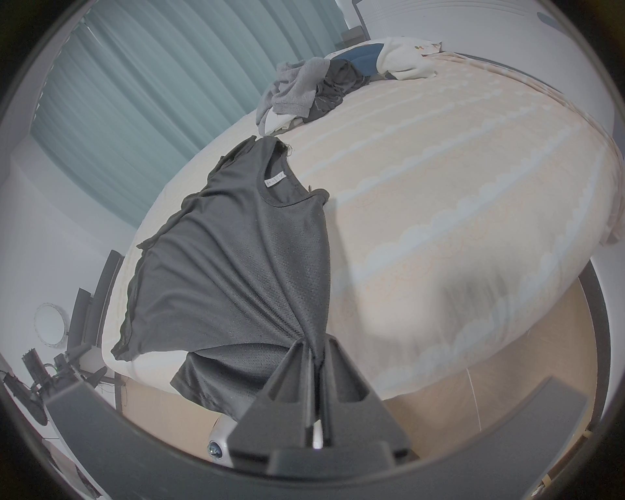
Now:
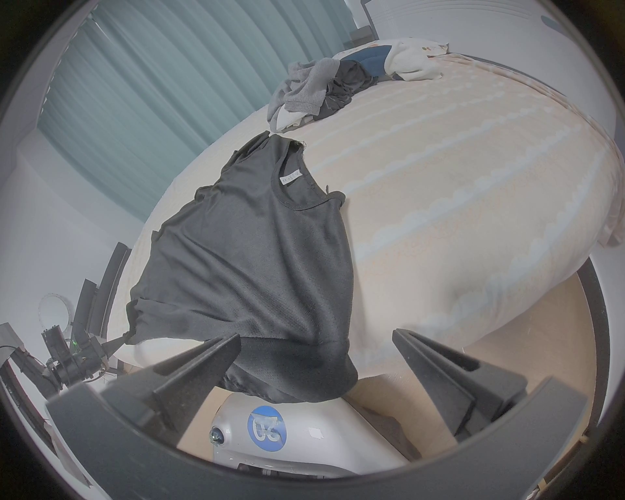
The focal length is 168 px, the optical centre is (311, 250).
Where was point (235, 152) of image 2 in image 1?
[222, 158]
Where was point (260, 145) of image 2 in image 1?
[246, 149]
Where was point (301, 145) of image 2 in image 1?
[286, 148]
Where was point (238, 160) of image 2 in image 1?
[224, 165]
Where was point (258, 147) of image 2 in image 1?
[244, 152]
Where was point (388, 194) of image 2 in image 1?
[384, 206]
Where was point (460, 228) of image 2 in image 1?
[466, 245]
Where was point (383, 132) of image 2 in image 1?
[377, 135]
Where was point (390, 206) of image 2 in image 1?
[386, 220]
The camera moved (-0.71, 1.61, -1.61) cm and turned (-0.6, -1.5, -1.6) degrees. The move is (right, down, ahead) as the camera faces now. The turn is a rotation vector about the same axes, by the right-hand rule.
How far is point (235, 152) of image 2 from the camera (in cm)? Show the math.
Same point in image 1: (222, 158)
Lens distortion: too large to triangulate
Depth by eye ≈ 38.8 cm
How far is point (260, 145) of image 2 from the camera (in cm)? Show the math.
Same point in image 1: (246, 149)
Lens distortion: too large to triangulate
Depth by eye ≈ 36.0 cm
